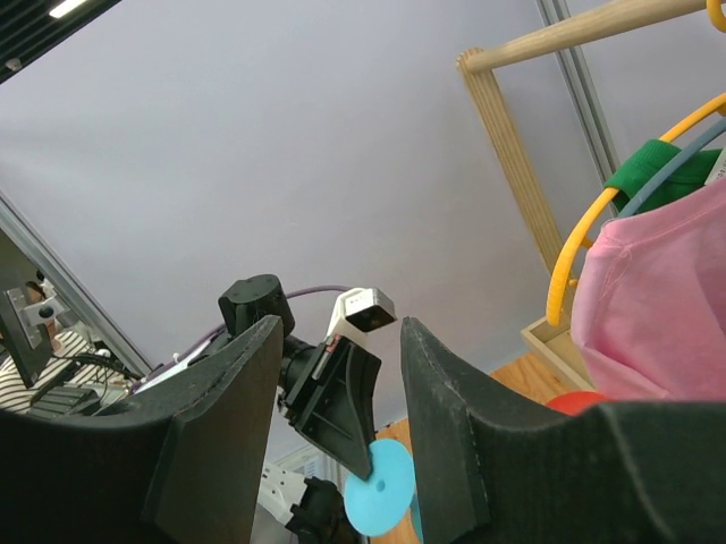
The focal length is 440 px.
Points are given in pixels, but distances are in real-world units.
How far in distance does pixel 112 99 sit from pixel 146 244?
0.26 meters

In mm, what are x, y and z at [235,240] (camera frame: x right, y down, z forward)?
(-241, -54, 854)

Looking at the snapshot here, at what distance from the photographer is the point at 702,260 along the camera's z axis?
30.0 cm

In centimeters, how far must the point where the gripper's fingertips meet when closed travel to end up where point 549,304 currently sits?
24.1

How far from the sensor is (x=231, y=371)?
9.6cm

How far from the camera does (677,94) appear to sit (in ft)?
2.09

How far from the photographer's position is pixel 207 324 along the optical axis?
910mm

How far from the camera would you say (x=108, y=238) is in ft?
2.73

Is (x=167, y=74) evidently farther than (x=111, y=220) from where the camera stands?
No

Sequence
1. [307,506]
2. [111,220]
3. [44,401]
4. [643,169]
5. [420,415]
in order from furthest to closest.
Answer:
[44,401] > [111,220] > [307,506] > [643,169] > [420,415]

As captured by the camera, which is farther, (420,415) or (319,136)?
(319,136)

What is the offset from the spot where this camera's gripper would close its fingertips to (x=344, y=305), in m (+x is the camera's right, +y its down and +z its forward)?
(-0.010, 0.019, 0.313)

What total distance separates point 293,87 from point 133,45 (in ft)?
0.89

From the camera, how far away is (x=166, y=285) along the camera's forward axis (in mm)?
873

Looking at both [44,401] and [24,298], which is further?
[44,401]

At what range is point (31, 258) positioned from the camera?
2.689 feet

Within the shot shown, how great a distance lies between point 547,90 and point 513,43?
30.9cm

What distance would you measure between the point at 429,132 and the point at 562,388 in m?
0.53

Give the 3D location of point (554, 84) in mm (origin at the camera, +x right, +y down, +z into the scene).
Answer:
(363, -345, 816)

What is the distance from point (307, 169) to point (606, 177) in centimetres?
59.0

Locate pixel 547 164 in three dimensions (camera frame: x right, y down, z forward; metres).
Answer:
(0.370, -0.205, 0.866)

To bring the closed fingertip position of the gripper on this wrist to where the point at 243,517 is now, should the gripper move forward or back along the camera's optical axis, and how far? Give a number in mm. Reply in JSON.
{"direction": "back", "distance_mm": 47}

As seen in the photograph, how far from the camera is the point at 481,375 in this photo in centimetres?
9.4

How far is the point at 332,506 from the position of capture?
689 millimetres

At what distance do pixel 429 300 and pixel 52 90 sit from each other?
0.79 metres

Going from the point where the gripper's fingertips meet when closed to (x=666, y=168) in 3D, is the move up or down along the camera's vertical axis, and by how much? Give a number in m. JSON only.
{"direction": "up", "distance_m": 0.085}

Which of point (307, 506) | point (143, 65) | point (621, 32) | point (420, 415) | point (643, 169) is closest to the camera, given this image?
point (420, 415)
